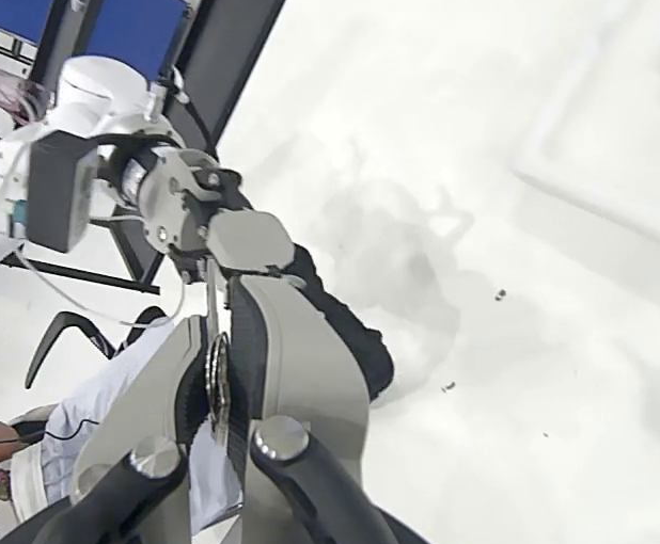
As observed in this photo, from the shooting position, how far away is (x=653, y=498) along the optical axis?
0.33 m

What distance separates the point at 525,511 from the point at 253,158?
51.0cm

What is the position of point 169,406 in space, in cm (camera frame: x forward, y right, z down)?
(9.4, -3.1, 2.6)

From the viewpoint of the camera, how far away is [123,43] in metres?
2.16

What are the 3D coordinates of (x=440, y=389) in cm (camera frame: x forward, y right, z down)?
(43.7, 8.9, 9.8)

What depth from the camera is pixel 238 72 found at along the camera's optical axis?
1154 mm

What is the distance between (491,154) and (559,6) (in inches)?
4.72

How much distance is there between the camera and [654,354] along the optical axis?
0.35 m

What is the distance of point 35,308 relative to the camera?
3.38 metres

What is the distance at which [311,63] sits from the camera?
64.2cm

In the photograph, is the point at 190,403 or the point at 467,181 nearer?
the point at 190,403

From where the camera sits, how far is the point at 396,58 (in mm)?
546

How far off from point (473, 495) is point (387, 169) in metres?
0.30

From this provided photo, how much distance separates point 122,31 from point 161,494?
247.0cm

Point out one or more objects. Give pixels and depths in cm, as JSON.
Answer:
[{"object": "small metal key", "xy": [216, 364], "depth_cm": 10.9}]

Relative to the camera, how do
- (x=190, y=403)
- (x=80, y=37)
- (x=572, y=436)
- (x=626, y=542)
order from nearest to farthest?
(x=190, y=403), (x=626, y=542), (x=572, y=436), (x=80, y=37)

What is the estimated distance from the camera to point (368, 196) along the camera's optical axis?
534 millimetres
